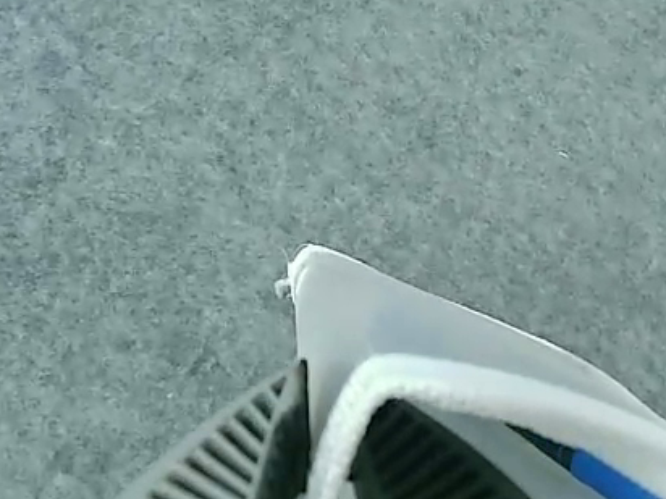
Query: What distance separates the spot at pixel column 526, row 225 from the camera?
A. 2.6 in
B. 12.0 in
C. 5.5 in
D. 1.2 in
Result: B.
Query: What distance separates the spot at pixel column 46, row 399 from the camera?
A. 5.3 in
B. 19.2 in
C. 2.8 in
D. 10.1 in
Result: D.
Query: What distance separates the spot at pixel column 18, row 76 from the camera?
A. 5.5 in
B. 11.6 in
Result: B.
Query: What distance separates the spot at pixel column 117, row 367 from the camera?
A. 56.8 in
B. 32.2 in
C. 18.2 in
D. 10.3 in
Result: D.
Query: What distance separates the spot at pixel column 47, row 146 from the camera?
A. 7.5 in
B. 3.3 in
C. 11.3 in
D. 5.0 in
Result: C.
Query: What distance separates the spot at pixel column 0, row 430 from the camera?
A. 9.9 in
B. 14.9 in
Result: A.
